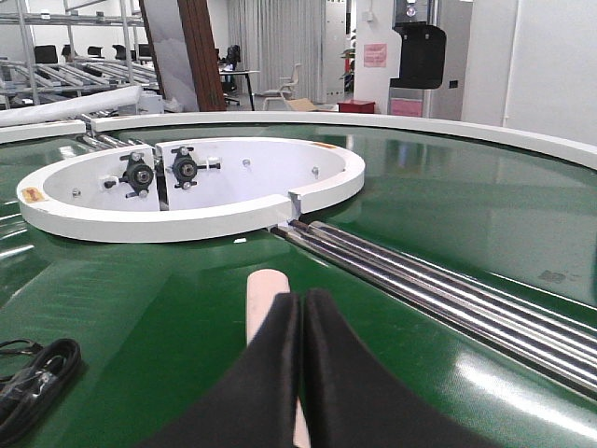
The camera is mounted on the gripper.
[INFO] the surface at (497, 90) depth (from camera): 344.3 cm
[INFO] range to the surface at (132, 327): 45.3 cm
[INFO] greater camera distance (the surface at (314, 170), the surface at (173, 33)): The surface at (173, 33)
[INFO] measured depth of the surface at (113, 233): 63.1 cm
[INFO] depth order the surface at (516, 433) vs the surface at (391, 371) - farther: The surface at (391, 371)
